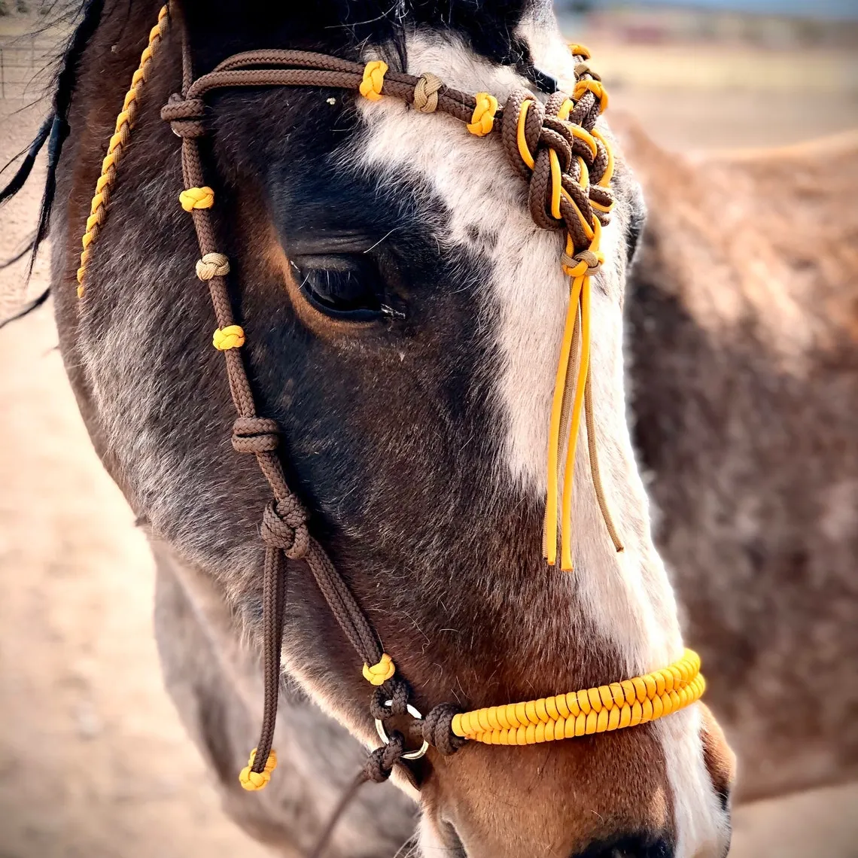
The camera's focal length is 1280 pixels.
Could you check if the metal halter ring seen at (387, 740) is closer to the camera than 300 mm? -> No
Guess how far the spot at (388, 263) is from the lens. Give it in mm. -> 637
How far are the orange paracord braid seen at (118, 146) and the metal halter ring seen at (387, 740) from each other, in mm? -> 363
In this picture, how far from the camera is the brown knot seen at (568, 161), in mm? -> 646
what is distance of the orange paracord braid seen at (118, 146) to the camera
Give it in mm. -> 720
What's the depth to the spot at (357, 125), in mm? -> 648
